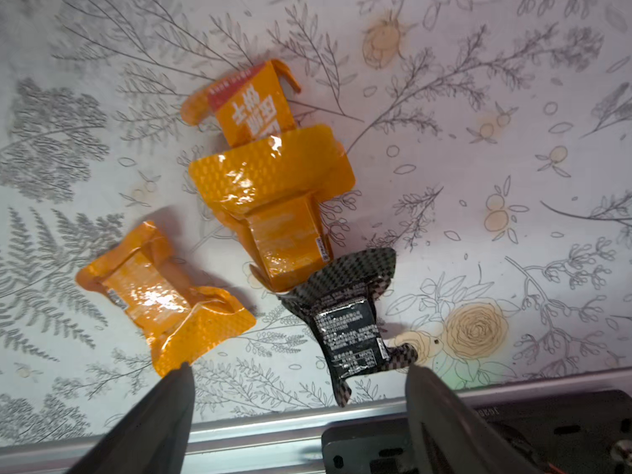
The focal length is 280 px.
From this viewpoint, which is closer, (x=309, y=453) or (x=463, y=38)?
(x=463, y=38)

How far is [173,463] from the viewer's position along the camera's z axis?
0.272 ft

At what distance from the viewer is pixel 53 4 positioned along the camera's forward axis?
0.126 m

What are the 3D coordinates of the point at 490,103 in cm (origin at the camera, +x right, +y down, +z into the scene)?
(9.0, -6.5, 15.2)

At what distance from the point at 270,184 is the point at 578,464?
0.263 meters

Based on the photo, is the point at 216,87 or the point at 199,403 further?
the point at 199,403

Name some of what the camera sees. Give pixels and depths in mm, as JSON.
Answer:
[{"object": "metal rail", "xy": [248, 433], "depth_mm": 203}, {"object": "black cookie", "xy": [353, 328], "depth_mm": 166}]

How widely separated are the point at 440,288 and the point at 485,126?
89mm

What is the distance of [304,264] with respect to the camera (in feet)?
0.491

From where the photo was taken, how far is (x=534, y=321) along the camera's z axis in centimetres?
19.1

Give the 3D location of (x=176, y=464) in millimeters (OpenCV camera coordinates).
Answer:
(-42, 64, 85)

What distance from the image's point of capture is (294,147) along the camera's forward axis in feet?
0.425

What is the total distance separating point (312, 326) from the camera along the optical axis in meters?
0.166

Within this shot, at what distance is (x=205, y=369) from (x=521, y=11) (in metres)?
0.259

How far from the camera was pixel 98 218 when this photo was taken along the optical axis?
155 millimetres

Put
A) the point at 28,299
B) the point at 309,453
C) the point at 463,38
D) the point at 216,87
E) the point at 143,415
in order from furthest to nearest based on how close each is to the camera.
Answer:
the point at 309,453 → the point at 28,299 → the point at 463,38 → the point at 216,87 → the point at 143,415

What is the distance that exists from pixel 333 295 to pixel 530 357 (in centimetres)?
14.2

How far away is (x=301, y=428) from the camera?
204 mm
